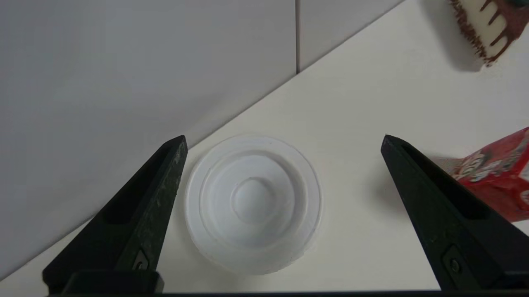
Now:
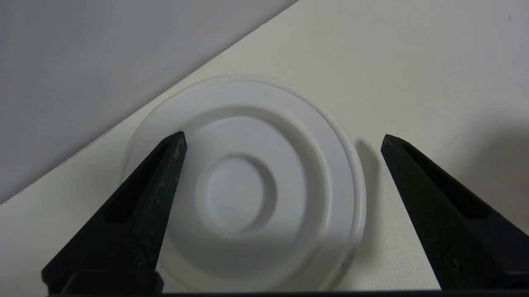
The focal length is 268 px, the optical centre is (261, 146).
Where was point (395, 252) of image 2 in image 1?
[345, 230]
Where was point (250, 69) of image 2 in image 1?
[260, 130]
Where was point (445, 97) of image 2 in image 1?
[369, 143]
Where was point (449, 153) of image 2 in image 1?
[372, 174]
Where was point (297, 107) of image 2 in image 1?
[287, 150]
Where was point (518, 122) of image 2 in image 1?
hidden
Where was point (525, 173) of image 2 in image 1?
hidden
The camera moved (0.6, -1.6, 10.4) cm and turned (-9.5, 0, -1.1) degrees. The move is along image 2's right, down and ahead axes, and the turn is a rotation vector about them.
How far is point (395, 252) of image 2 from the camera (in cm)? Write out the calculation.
Match in image 1: (345, 230)
Lens distortion: small
With the camera's turn undone = (345, 230) rotated by (9.5, 0, 1.1) degrees = (341, 185)
Parallax in y = 185 − 252 = -67 px
Pixels from centre = 185 − 146 = 39 px
Depth = (focal length × move down − pixels from centre × move ahead) ÷ parallax = (268 × (-1.6) − 39 × 10.4) ÷ (-67) = (-428.8 − 405.6) ÷ (-67) = -834.4 ÷ (-67) = 12.5 cm
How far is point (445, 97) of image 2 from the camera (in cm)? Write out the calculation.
Match in image 1: (369, 143)
Lens distortion: small
With the camera's turn undone = (369, 143) rotated by (9.5, 0, 1.1) degrees = (371, 100)
Parallax in x = 371 − 445 = -74 px
Pixels from centre = 371 − 261 = 110 px
Depth = (focal length × move right − pixels from centre × move ahead) ÷ parallax = (268 × 0.6 − 110 × 10.4) ÷ (-74) = (160.8 − 1144) ÷ (-74) = -983.2 ÷ (-74) = 13.3 cm
